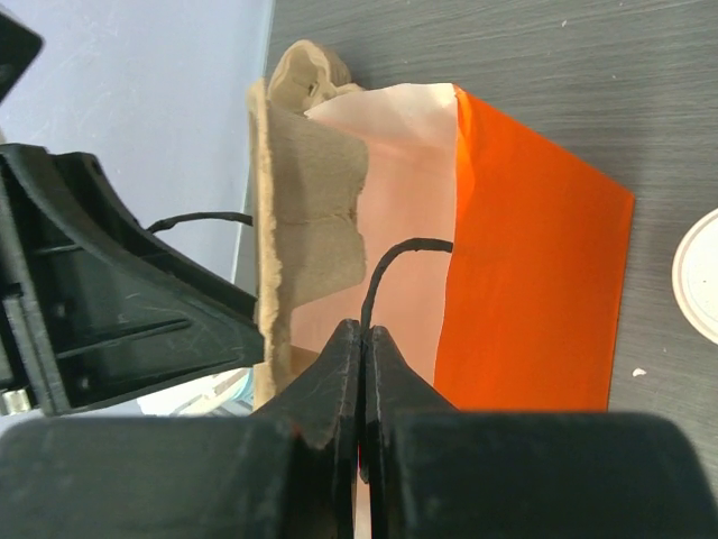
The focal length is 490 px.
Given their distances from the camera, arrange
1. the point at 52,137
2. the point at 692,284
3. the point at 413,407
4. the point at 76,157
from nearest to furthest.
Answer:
the point at 413,407 < the point at 76,157 < the point at 692,284 < the point at 52,137

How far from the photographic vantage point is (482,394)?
25.7 cm

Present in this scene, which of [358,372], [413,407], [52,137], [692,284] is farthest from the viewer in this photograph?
[52,137]

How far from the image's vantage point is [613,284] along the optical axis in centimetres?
38.9

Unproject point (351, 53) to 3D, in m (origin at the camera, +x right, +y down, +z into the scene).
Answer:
(-0.009, -0.283, 0.638)

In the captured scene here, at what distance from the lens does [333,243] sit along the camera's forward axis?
18.9cm

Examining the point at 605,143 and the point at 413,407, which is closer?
the point at 413,407

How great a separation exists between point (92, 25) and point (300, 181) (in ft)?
2.102

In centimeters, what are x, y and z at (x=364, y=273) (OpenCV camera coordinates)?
(0.2, 0.2, 20.1)

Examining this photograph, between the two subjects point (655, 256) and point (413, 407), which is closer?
point (413, 407)

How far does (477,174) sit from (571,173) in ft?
0.407

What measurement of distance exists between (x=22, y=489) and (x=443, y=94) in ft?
0.750

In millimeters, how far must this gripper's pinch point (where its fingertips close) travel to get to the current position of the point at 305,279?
43

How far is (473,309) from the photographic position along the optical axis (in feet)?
0.798

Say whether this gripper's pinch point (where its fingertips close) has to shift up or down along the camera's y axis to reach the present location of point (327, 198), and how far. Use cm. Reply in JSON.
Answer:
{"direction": "up", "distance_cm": 4.7}

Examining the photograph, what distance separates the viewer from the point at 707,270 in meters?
0.269

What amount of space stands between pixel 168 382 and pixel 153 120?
2.068ft

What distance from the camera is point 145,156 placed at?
722 mm

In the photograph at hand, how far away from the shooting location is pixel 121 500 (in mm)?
31

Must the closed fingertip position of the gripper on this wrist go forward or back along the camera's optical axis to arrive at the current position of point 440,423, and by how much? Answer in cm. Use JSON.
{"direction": "back", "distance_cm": 11.5}

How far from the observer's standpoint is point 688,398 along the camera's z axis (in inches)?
14.41

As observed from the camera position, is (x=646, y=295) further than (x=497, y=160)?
Yes

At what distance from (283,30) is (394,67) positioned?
250mm

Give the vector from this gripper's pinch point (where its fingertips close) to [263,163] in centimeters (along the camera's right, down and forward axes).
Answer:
(-3.3, -5.5, 1.4)

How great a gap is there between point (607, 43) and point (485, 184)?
28.9 cm

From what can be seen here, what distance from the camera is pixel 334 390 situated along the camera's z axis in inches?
3.61

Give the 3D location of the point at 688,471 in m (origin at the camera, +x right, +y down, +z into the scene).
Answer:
(0.022, 0.013, 0.031)
